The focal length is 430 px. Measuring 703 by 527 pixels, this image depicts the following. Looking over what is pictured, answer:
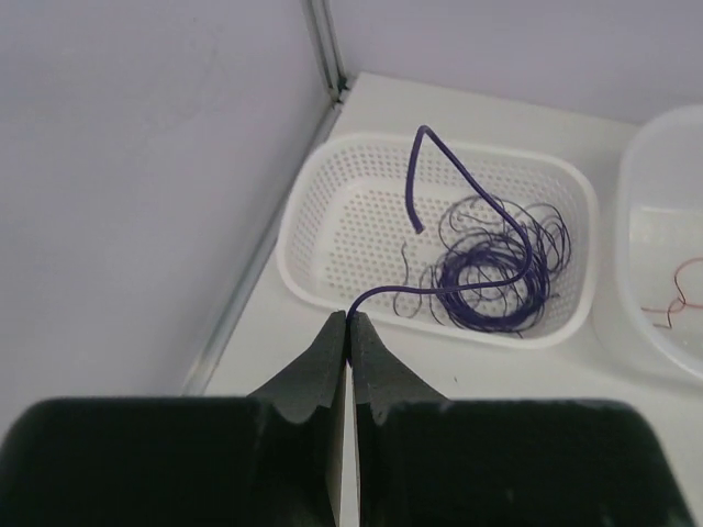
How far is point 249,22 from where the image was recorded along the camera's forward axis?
519 millimetres

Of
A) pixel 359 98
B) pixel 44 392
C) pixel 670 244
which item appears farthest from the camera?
pixel 359 98

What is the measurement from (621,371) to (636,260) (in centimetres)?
14.2

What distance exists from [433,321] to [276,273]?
22.8cm

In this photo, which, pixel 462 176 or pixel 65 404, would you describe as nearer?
pixel 65 404

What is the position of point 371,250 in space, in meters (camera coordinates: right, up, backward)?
(0.039, 0.032, -0.594)

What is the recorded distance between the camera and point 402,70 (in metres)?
0.683

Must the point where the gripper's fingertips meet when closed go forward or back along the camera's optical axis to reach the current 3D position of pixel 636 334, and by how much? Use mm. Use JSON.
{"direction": "forward", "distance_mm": 227}

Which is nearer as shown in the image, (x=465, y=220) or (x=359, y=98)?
(x=465, y=220)

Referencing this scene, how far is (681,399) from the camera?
46.9cm

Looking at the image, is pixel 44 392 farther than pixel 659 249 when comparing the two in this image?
No

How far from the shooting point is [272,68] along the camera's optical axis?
59.3 cm

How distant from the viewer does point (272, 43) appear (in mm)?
575

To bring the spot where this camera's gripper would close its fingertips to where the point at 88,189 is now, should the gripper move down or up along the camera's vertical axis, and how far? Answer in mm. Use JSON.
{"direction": "up", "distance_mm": 95}

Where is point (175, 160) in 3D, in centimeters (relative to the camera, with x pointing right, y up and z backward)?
(-18.8, 12.8, -48.2)

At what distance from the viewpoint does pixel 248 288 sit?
0.638 m

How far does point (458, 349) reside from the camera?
0.530m

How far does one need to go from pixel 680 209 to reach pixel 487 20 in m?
0.346

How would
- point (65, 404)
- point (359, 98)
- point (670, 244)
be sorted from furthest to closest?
point (359, 98) > point (670, 244) > point (65, 404)

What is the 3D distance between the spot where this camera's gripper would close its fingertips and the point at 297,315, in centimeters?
43.8

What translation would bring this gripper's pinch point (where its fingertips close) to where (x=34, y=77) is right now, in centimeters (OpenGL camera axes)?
(-22.9, 16.6, -17.3)

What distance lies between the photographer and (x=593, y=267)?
0.447 meters

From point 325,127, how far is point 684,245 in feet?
1.786

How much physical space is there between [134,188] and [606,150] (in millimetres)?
609

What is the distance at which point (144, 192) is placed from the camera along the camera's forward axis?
1.495ft

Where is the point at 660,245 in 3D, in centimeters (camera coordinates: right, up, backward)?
(40.0, 3.7, -52.7)

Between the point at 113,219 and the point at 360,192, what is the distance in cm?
32.9
